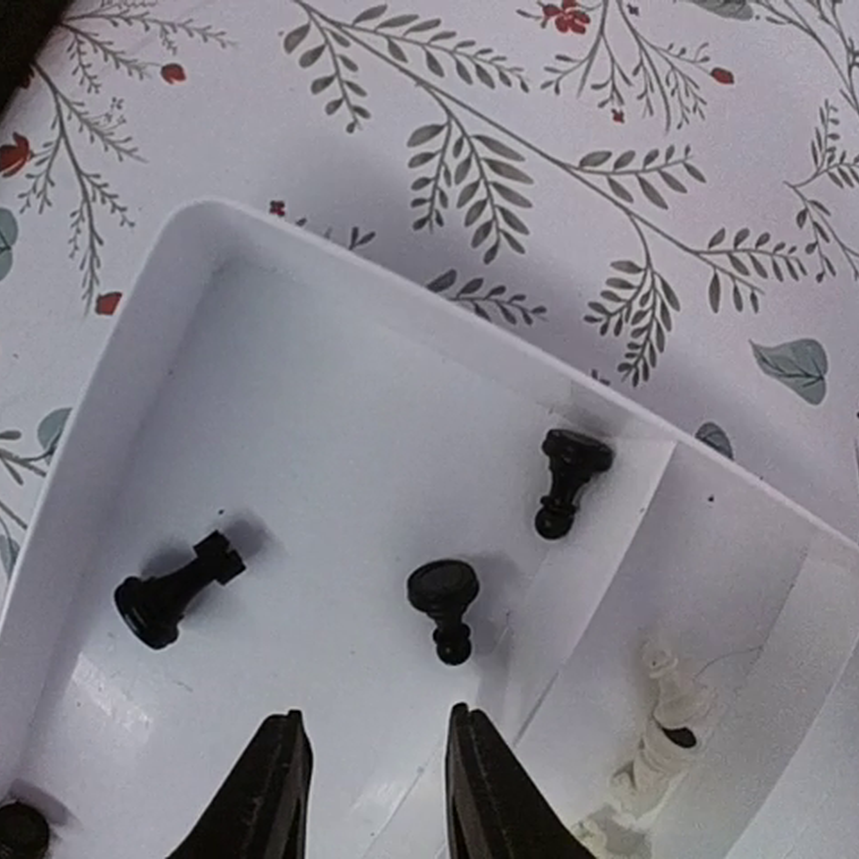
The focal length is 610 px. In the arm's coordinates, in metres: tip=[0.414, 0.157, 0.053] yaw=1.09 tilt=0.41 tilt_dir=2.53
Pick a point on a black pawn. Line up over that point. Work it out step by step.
Black pawn: pixel (444, 586)
Where the gripper would land: (362, 644)
Error right in the picture ≈ 0.017 m
Error up in the picture ≈ 0.017 m
Picture right, in the arm's axes = (cos(yaw), sin(yaw)) = (cos(1.09), sin(1.09)) = (0.462, 0.887)
Picture up, in the arm's axes = (-sin(yaw), cos(yaw)) = (-0.887, 0.462)
Move = error right × picture right + error up × picture up = 0.017 × (0.462, 0.887) + 0.017 × (-0.887, 0.462) = (-0.007, 0.023) m
Goal = tip + move = (0.414, 0.157) + (-0.007, 0.023) = (0.407, 0.180) m
Distance to move = √((-0.007)² + 0.023²) = 0.024 m
Lined up already (within 0.02 m)? 0.024 ≥ 0.02, so no
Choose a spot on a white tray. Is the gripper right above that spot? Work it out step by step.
White tray: pixel (289, 398)
Where the gripper would land: (362, 644)
Error right in the picture ≈ -0.015 m
Error up in the picture ≈ 0.057 m
Picture right, in the arm's axes = (cos(yaw), sin(yaw)) = (cos(1.09), sin(1.09)) = (0.462, 0.887)
Picture up, in the arm's axes = (-sin(yaw), cos(yaw)) = (-0.887, 0.462)
Move = error right × picture right + error up × picture up = -0.015 × (0.462, 0.887) + 0.057 × (-0.887, 0.462) = (-0.057, 0.013) m
Goal = tip + move = (0.414, 0.157) + (-0.057, 0.013) = (0.357, 0.170) m
Distance to move = √((-0.057)² + 0.013²) = 0.058 m
Lined up (within 0.02 m)? 0.058 ≥ 0.02, so no
